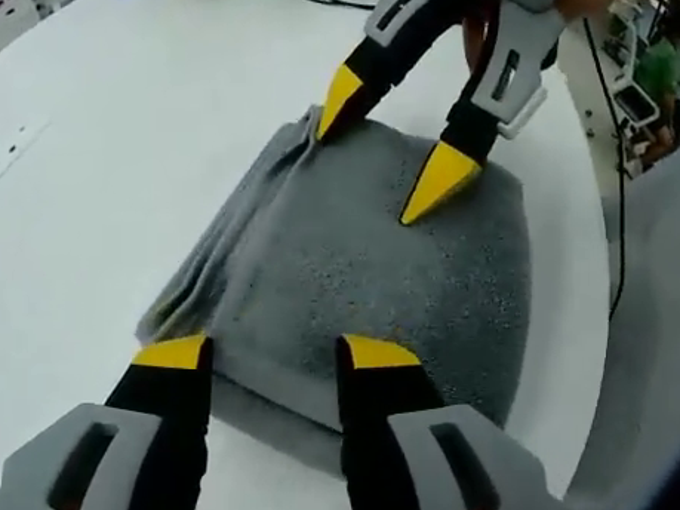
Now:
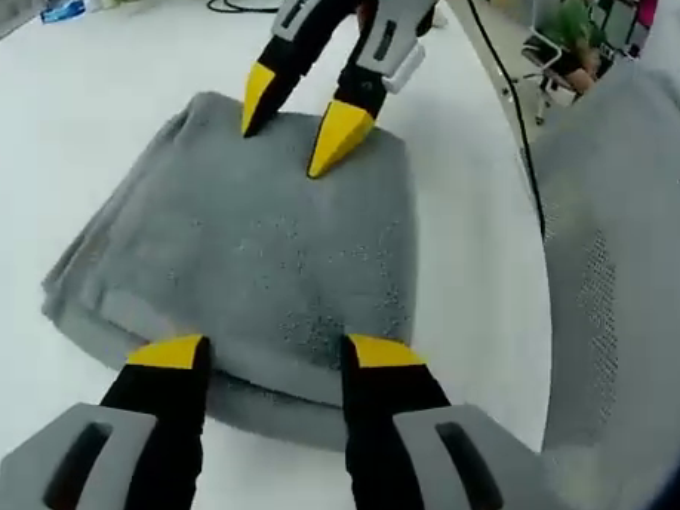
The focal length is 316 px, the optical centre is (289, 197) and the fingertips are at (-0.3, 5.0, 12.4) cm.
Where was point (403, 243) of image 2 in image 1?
[519, 306]
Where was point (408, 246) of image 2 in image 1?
[522, 309]
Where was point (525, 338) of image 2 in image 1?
[582, 401]
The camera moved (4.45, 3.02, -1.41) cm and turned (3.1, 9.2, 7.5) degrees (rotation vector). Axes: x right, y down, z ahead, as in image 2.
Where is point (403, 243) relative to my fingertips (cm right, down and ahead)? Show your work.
Match in image 1: (519, 306)
Lens distortion: too large to triangulate
Depth by eye ≈ 15.7 cm
Right of the camera ≈ 6.0 cm
Down from the camera ≈ 2.4 cm
From the fingertips = (right, down, depth) − fingertips = (6.0, 2.4, 15.7) − (-0.3, 5.0, 12.4) = (6.3, -2.6, 3.3) cm
Is that point where the fingertips would close? no
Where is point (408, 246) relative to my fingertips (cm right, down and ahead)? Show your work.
Match in image 1: (522, 309)
Lens distortion: too large to triangulate
Depth by eye ≈ 15.6 cm
Right of the camera ≈ 6.2 cm
Down from the camera ≈ 2.6 cm
From the fingertips = (right, down, depth) − fingertips = (6.2, 2.6, 15.6) − (-0.3, 5.0, 12.4) = (6.5, -2.4, 3.2) cm
Is that point where the fingertips would close? no
